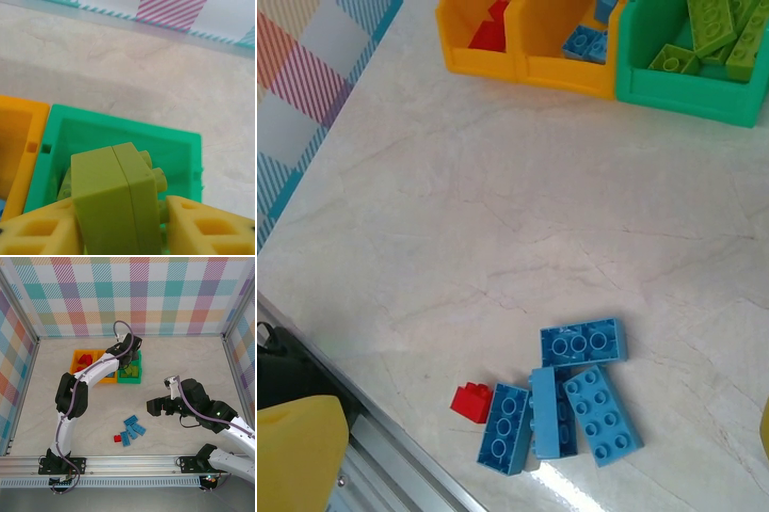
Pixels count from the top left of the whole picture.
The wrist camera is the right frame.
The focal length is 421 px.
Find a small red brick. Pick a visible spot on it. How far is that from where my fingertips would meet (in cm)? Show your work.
Where the fingertips would meet: at (551, 415), depth ~ 9.3 cm
Small red brick: at (472, 401), depth ~ 33.8 cm
Forward = object depth - fingertip depth = 33.8 - 9.3 = 24.5 cm
Right of the fingertips ~ -6.1 cm
Down from the fingertips ~ 8.1 cm
Straight-line distance = sqrt(forward**2 + right**2 + down**2) = sqrt(24.5**2 + (-6.1)**2 + 8.1**2) = 26.5 cm
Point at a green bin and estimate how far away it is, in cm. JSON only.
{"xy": [689, 98], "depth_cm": 32.7}
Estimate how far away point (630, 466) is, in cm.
29.6
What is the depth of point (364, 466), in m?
0.41
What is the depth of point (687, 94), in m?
0.33
